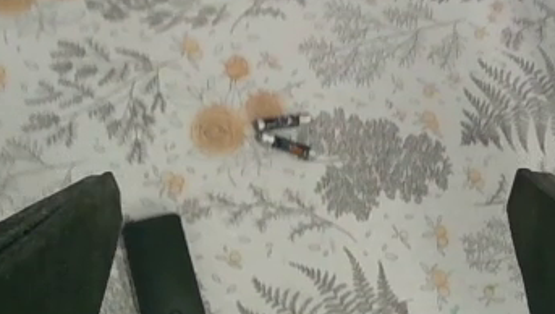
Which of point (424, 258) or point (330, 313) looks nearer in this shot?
point (330, 313)

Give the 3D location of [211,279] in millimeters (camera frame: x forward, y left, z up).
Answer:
(477, 43, -81)

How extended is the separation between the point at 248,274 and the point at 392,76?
207mm

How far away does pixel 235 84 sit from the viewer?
20.90 inches

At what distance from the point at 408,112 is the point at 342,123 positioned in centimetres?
6.1

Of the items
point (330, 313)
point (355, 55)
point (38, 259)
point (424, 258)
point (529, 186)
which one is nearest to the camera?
point (38, 259)

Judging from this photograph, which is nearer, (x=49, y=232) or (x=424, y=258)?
(x=49, y=232)

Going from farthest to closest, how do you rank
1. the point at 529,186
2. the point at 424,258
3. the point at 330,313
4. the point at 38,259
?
the point at 424,258, the point at 330,313, the point at 529,186, the point at 38,259

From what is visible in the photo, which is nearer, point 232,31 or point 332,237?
point 332,237

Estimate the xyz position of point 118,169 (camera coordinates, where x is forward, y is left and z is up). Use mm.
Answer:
(485, 107, -7)

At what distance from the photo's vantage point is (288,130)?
0.53m

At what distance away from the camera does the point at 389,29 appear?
590mm

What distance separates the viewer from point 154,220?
0.47 meters

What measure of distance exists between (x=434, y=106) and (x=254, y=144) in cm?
16.3

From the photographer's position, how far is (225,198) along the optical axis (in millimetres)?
499

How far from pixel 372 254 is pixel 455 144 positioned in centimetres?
12.4

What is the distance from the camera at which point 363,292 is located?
504 millimetres

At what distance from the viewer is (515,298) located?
0.54 metres

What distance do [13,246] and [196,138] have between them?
406mm

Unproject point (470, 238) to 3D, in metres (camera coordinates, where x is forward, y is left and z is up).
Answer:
(0.543, -0.152, -0.064)

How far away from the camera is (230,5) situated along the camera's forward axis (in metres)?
0.55

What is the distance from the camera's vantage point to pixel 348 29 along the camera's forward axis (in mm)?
578

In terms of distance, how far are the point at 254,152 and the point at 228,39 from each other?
0.312ft
